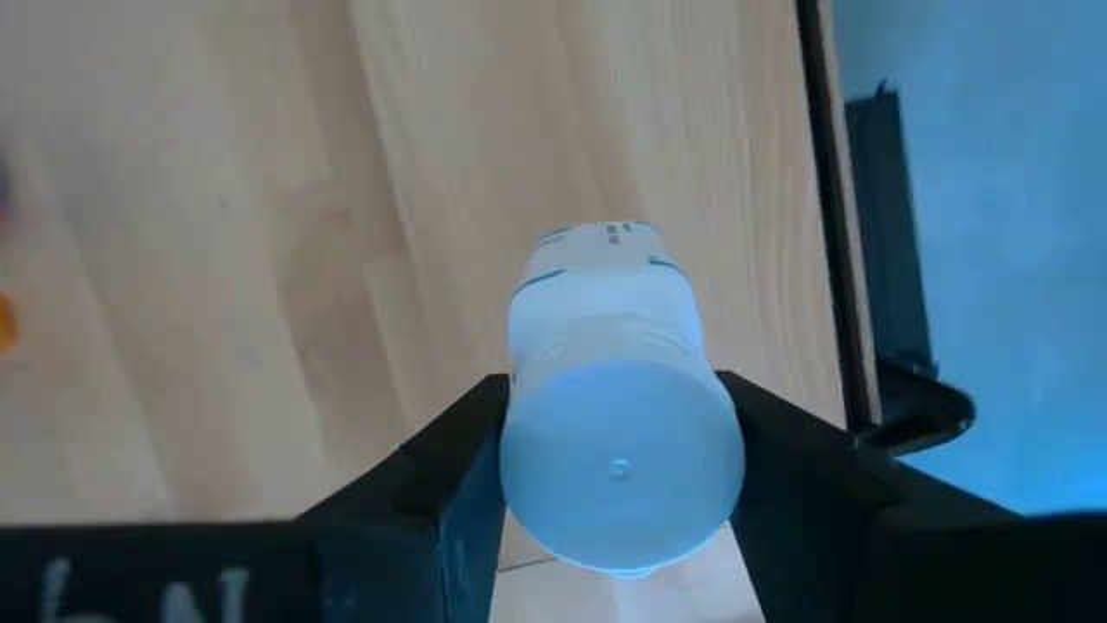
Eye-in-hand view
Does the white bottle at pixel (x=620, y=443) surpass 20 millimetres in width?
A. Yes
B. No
A.

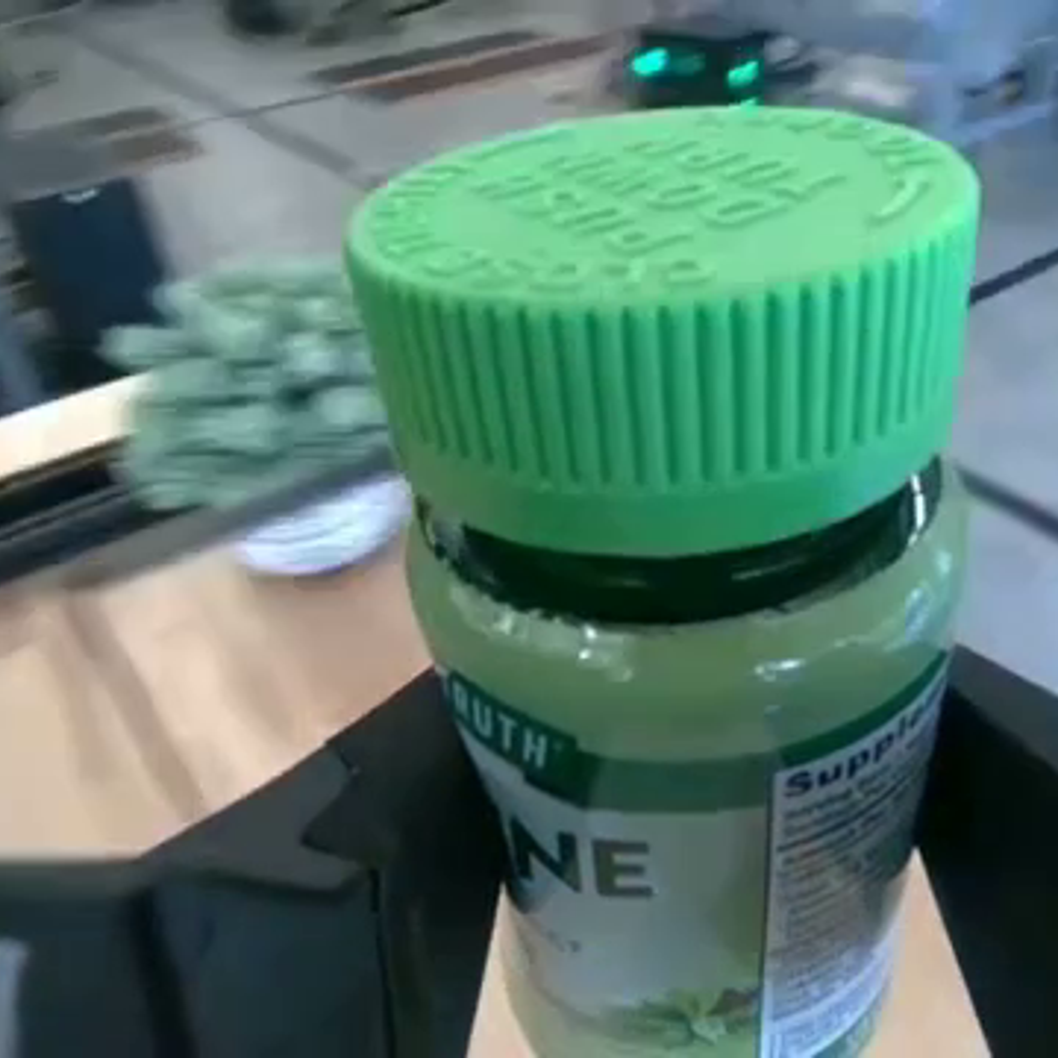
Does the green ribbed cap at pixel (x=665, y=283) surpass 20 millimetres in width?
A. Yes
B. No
A.

